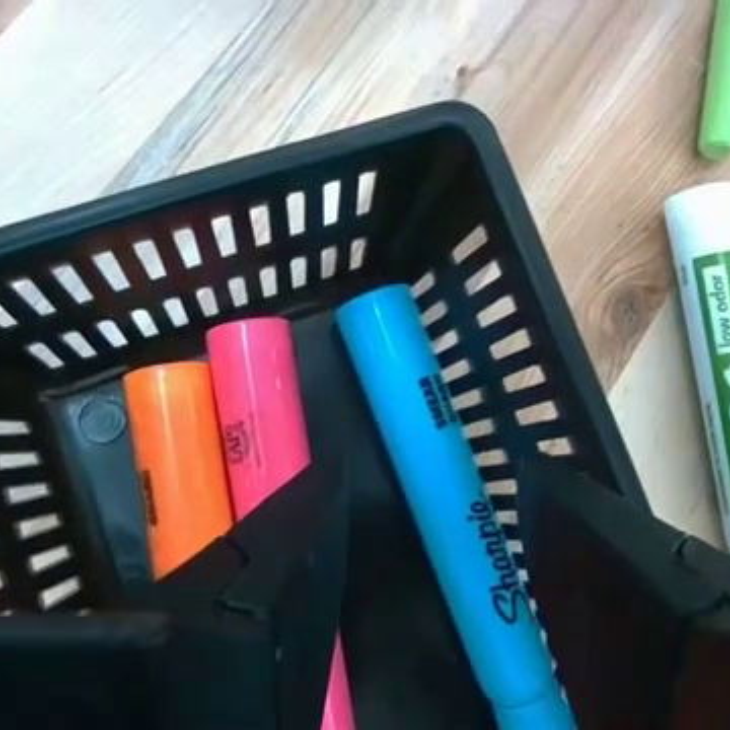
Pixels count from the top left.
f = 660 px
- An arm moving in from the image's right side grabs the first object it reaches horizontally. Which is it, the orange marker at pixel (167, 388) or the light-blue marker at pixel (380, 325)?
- The light-blue marker
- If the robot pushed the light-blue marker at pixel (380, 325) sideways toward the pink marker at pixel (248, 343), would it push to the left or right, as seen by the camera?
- Left
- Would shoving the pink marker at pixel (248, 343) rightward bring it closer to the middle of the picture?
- Yes
